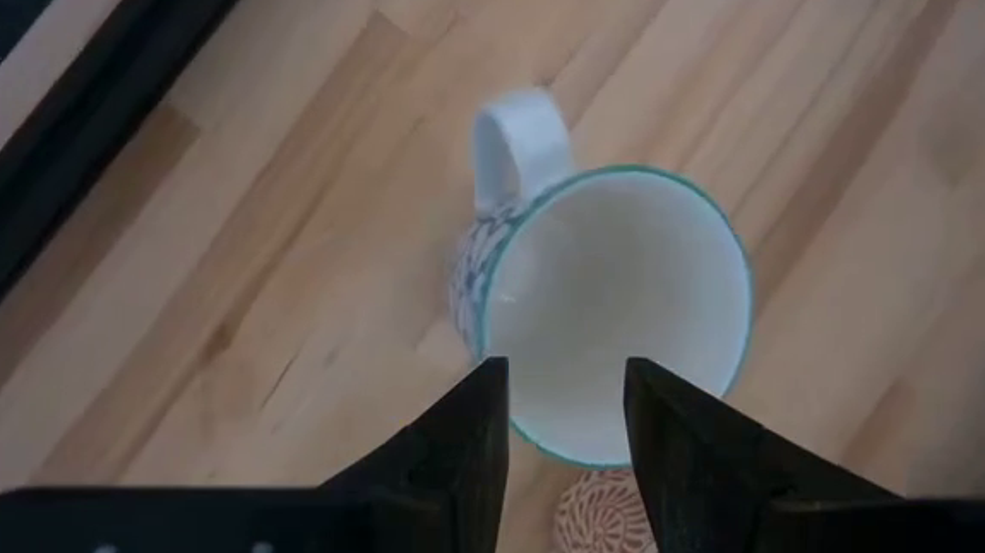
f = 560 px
After turning this image 90 degrees to the right, is the mug at pixel (646, 285) in the top or bottom half?
1: top
2: bottom
Answer: 2
Which side, left or right, should the arm veer to avoid clipping the mug at pixel (646, 285)?
1: right
2: left
Answer: 2
